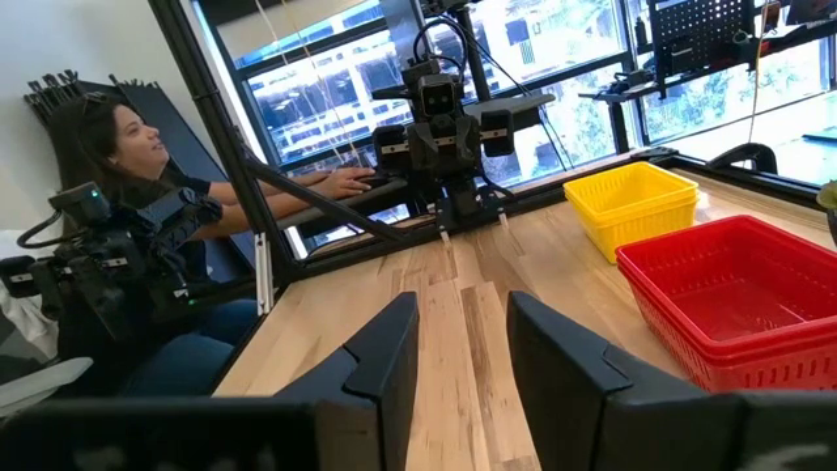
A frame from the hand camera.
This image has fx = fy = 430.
**Does the TCP fall short of the yellow basket located at [620, 213] after 0.5 m along its heading?**
Nope.

**distance from camera to the red basket located at [734, 281]?**
~0.389 m.

**In this wrist-cam shot, is the yellow basket located at [620, 213] right of the fingers?**
Yep.

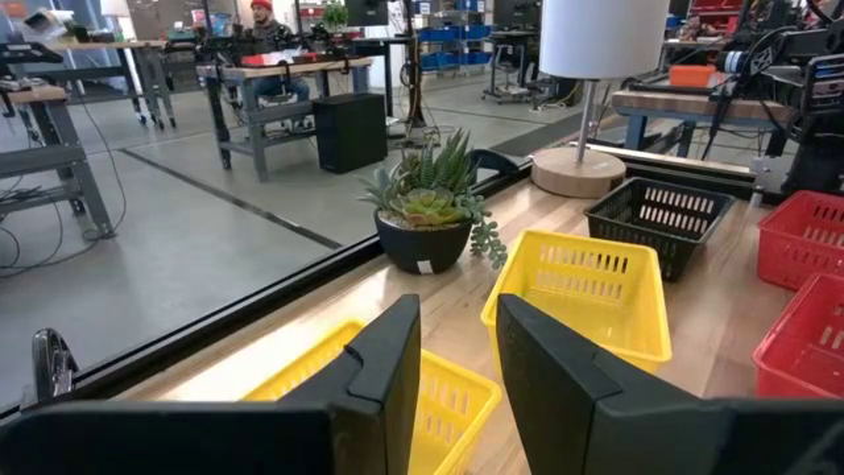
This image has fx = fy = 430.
**Does the TCP fall short of the potted plant located at [429, 209] after 0.16 m along its heading?**
Yep.

**distance from camera to the red basket located at [798, 355]?**
~0.314 m.

**In this wrist-cam shot, is the red basket located at [798, 355] right of the fingers?**
Yep.

